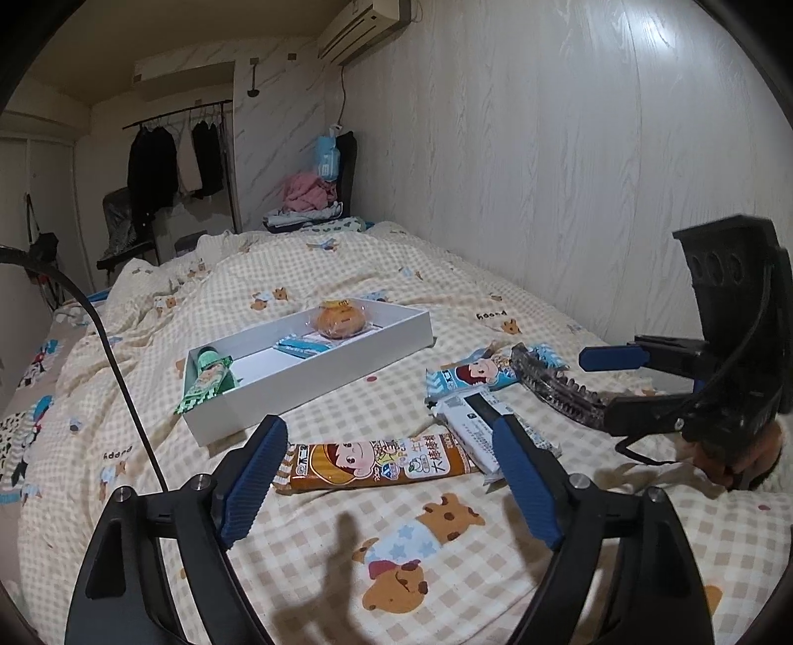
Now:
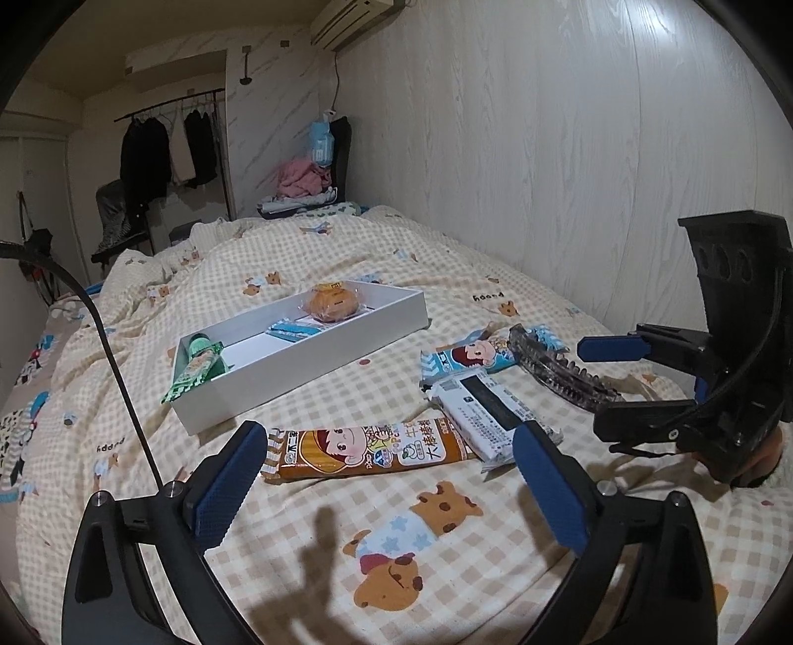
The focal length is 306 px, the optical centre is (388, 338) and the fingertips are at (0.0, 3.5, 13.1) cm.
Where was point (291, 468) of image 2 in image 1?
[302, 480]
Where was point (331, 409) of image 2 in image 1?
[340, 424]
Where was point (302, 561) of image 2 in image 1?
[312, 567]
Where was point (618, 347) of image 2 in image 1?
[617, 356]
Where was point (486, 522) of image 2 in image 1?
[488, 531]
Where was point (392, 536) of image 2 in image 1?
[399, 543]
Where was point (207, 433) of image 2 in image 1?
[216, 445]
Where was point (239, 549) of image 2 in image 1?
[250, 556]
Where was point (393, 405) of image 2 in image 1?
[399, 421]
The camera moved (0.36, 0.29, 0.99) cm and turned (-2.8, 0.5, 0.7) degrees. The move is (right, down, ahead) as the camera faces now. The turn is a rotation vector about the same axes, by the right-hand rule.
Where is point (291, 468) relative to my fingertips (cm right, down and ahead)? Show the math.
Same point in image 1: (302, 480)
Lens distortion: noticeable, but triangulation still works here
Corrected for the turn = (302, 480) rotated by (2.8, -0.5, -0.7) degrees = (303, 464)
Shift in x = 303 - 291 = 12 px
Pixels from centre = 303 - 388 = -85 px
Depth = (focal length * move right - pixels from centre * move ahead) / shift = (306 * 0.36 - (-85) * 0.99) / 12 = (110.16 - (-84.15)) / 12 = 194.31 / 12 = 16.2 cm
Right of the camera ~ -5.7 cm
Down from the camera ~ 7.6 cm
From the fingertips = (right, down, depth) - fingertips = (-5.7, 7.6, 16.2) - (0.0, 3.5, 13.1) = (-5.7, 4.1, 3.1) cm
Is that point where the fingertips would close? no
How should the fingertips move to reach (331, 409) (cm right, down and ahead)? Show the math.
Same point in image 1: (340, 424)
Lens distortion: small
Corrected for the turn = (340, 424) rotated by (2.8, -0.5, -0.7) degrees = (339, 409)
Shift in x = 339 - 331 = 8 px, too small to triangulate
Estimated depth ~ 21.5 cm
Right of the camera = (x - centre x) * depth / focal length = (331 - 388) * 21.5 / 306 = -4.0 cm
Down from the camera = (y - centre y) * depth / focal length = (409 - 338) * 21.5 / 306 = 5.0 cm
From the fingertips = (right, down, depth) - fingertips = (-4.0, 5.0, 21.5) - (0.0, 3.5, 13.1) = (-4.0, 1.5, 8.4) cm
Is that point where the fingertips would close? no
